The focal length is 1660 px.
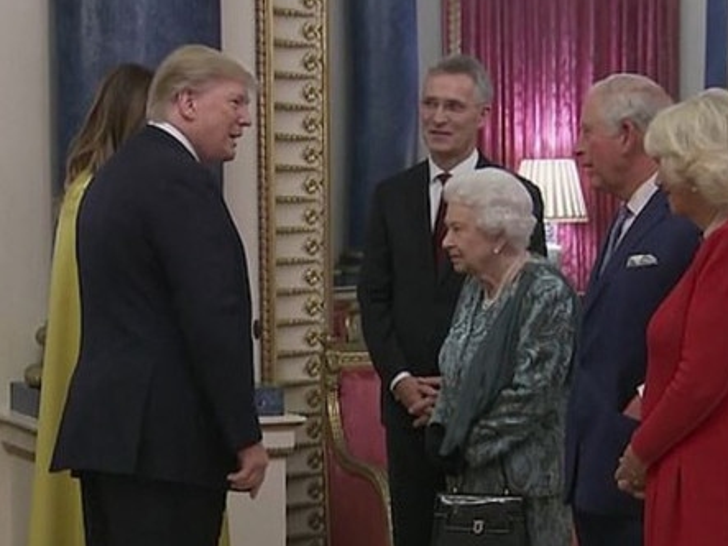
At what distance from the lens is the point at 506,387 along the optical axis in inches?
145

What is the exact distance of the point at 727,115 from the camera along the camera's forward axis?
3.08 meters

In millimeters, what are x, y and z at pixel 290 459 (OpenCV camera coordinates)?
(-253, 637, 5679)

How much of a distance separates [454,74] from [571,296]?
820 millimetres

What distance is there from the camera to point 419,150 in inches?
262

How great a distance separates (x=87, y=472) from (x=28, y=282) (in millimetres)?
1709

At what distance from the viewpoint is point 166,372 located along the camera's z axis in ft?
10.9

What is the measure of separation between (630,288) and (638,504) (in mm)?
432

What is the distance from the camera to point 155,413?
3.31 meters

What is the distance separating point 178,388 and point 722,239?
1.11 m

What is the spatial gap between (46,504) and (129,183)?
3.69ft

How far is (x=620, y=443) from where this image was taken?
10.9 feet

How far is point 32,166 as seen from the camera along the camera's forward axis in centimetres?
500

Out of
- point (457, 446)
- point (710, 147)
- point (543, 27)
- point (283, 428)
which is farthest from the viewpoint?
point (543, 27)

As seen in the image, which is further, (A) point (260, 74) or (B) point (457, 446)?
(A) point (260, 74)

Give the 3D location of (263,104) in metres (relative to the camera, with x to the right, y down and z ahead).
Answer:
(-0.33, -0.55, 5.43)

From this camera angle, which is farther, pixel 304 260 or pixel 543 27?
pixel 543 27

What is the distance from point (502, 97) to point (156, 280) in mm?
5045

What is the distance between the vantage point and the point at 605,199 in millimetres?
8177

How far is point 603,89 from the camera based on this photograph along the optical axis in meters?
3.52

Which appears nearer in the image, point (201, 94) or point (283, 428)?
point (201, 94)

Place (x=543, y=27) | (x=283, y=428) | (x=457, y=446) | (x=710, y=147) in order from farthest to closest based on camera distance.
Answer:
1. (x=543, y=27)
2. (x=283, y=428)
3. (x=457, y=446)
4. (x=710, y=147)

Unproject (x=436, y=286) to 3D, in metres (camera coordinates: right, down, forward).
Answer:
(0.18, 0.04, 4.23)
